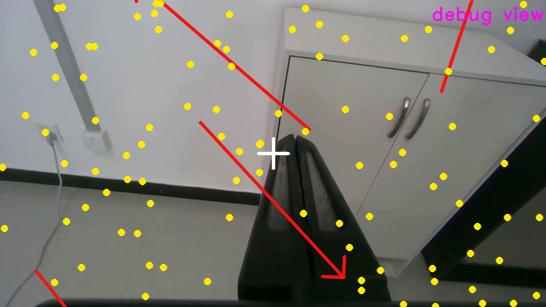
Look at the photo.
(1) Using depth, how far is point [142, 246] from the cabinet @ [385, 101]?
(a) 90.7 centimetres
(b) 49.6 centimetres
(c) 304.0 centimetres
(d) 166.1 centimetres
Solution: a
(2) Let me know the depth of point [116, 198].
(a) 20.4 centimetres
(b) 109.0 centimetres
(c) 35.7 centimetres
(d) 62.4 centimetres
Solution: b
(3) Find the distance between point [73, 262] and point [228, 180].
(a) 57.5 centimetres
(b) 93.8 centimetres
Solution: a
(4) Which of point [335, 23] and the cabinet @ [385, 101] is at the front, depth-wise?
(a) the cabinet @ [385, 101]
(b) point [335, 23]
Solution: a
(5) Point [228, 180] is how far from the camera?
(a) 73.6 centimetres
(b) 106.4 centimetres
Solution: b
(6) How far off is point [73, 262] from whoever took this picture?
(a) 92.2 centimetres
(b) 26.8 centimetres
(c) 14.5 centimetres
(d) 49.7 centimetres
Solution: a
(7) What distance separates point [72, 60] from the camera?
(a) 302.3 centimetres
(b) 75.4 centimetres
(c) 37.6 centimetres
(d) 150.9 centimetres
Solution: b
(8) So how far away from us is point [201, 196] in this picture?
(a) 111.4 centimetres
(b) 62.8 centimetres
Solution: a
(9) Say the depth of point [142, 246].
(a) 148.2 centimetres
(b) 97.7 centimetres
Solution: b
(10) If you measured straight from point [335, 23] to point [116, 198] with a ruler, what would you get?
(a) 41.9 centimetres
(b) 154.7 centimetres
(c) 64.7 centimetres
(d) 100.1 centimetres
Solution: d
